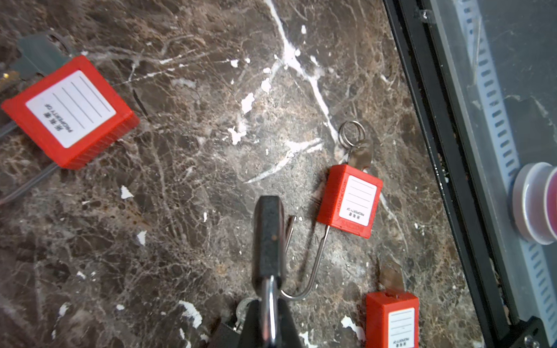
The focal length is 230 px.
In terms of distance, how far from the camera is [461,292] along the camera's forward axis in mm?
245

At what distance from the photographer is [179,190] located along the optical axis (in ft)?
0.502

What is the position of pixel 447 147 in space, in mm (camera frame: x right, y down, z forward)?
(173, -25, 246)

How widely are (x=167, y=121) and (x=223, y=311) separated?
0.128 m

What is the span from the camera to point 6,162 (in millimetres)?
122

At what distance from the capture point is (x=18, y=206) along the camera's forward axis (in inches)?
4.85

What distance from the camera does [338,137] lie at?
20.0cm

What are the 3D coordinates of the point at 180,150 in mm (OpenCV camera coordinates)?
(-67, -15, 155)

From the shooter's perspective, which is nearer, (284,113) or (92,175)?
(92,175)

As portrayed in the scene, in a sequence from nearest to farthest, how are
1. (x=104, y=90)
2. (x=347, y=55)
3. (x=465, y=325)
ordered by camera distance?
1. (x=104, y=90)
2. (x=347, y=55)
3. (x=465, y=325)

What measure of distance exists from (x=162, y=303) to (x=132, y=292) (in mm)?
19

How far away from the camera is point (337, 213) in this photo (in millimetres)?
173

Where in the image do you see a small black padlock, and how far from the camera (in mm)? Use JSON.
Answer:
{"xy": [269, 237], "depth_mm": 79}

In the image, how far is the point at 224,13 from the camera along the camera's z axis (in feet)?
0.558

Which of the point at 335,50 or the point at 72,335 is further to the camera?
the point at 335,50

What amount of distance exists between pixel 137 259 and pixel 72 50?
12.4 cm

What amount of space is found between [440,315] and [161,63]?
12.61 inches

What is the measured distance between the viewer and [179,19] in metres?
0.158
